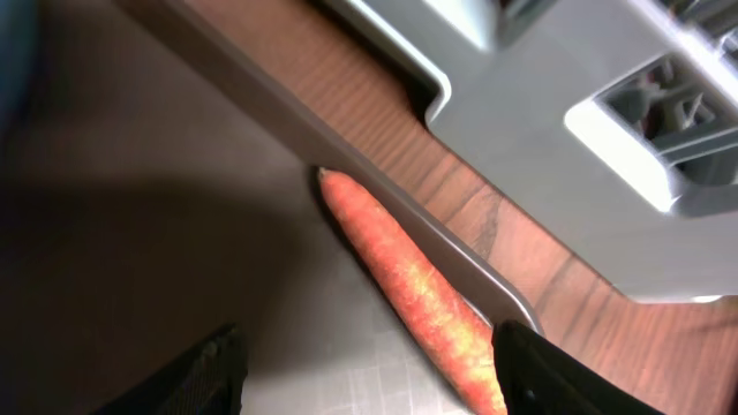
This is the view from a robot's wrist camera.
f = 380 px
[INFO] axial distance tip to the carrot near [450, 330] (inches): 1.5
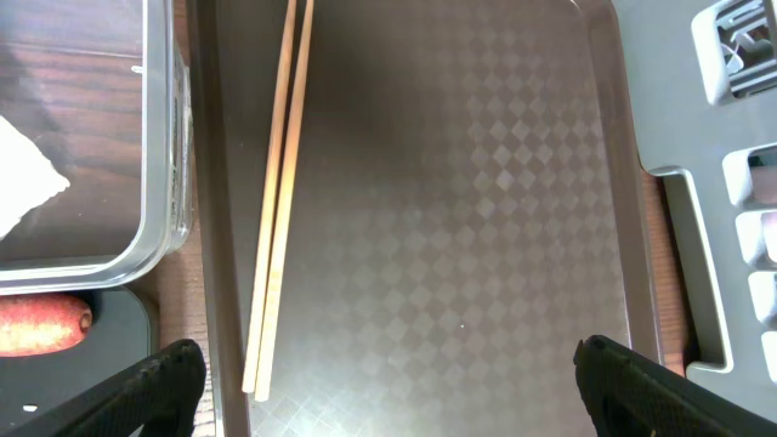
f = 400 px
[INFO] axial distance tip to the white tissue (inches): 4.3
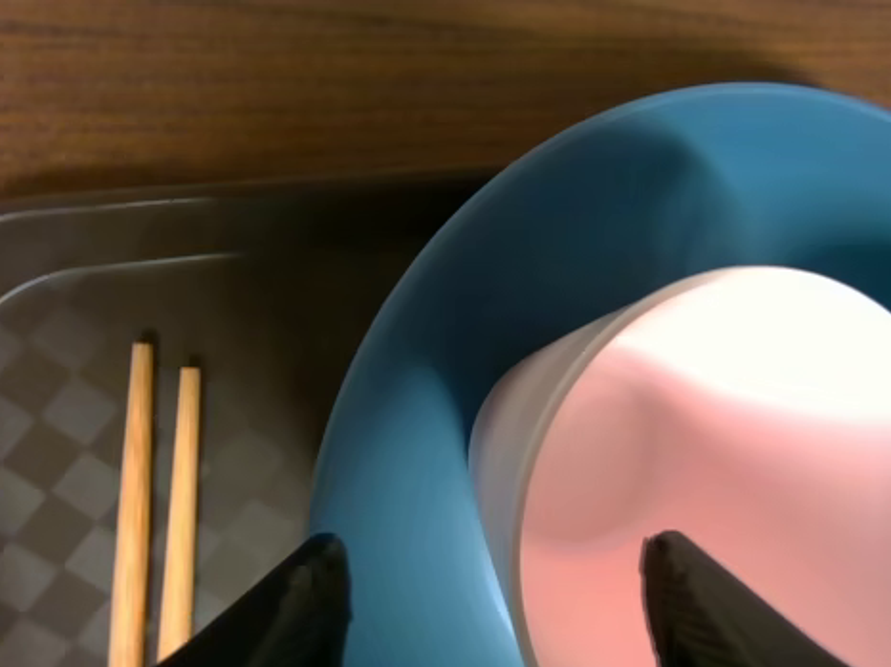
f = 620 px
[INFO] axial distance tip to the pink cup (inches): 2.3
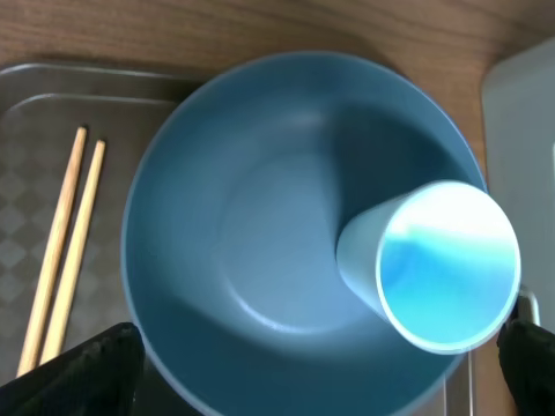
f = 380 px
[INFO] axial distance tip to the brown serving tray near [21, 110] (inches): 5.1
